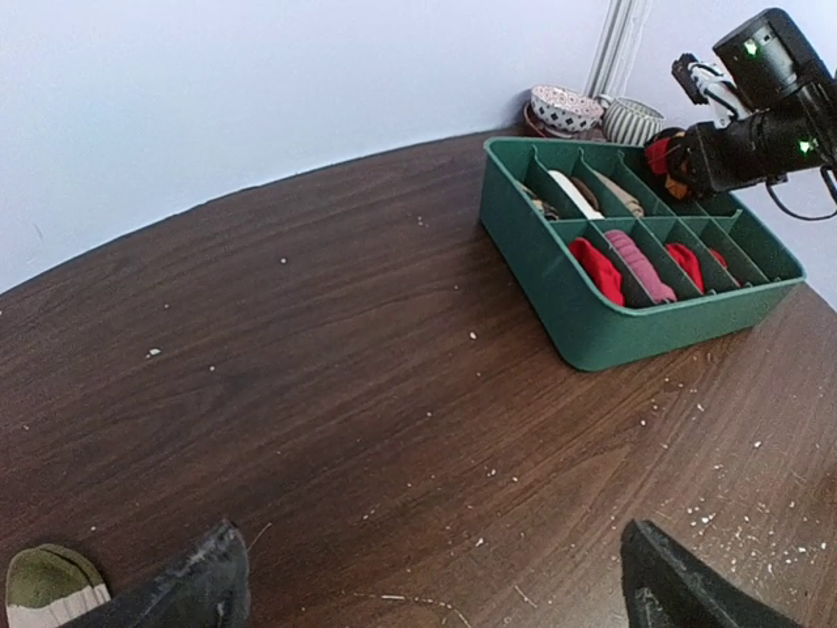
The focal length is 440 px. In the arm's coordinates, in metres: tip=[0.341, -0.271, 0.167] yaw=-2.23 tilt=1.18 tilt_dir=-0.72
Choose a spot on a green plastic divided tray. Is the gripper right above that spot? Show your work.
Green plastic divided tray: pixel (597, 334)
Where the gripper would land: (399, 611)
Error right in the image: about 0.125 m
Error up in the image: about 0.167 m
Image right, in the arm's axes = (cos(yaw), sin(yaw)) = (cos(-2.23), sin(-2.23)) = (-0.612, -0.790)
Image up, in the arm's axes = (-sin(yaw), cos(yaw)) = (0.790, -0.612)
Move = error right * image right + error up * image up = 0.125 * (-0.612, -0.790) + 0.167 * (0.790, -0.612) = (0.055, -0.201) m
Goal = tip + move = (0.341, -0.271) + (0.055, -0.201) = (0.396, -0.472) m
Distance to move = sqrt(0.055^2 + (-0.201)^2) = 0.208 m
Lined up (within 0.02 m)? 0.208 >= 0.02, so no
